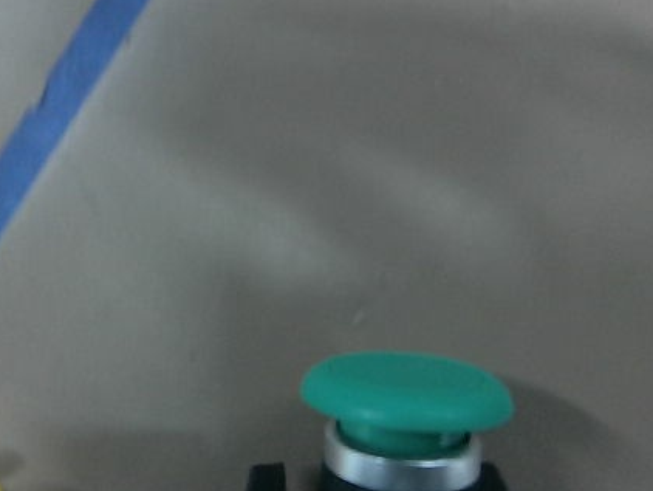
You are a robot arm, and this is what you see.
In this picture, how far from the camera is point (189,490)? I'd estimate 16.5 centimetres.
Point (594,194) and point (189,490): distance? They're about 11.4 centimetres apart.
What depth does the camera see point (582,284) at? 16.3 centimetres.
I want the depth gap: how far behind point (347,392) is point (288,61)? Around 2.9 centimetres deeper.
What's the distance to point (475,381) from the camera position? 14.1 centimetres from the camera.
How far off is point (288,48) from whoever took this picture? About 16.2 centimetres from the camera.
What's the camera depth reading for point (594,194)? It's about 16.3 centimetres away.
